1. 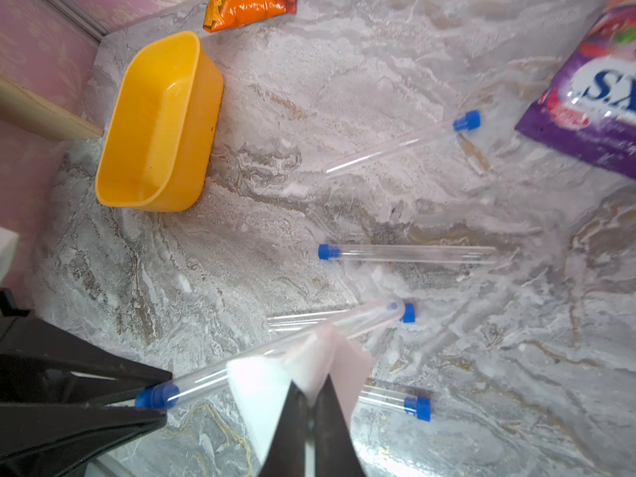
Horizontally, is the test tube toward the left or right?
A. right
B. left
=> A. right
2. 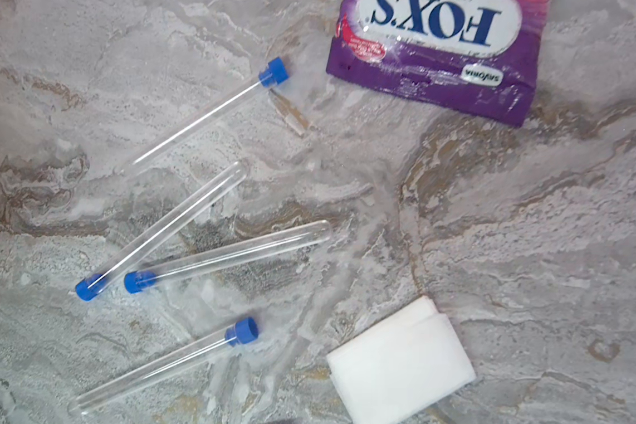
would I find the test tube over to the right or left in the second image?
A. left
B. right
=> A. left
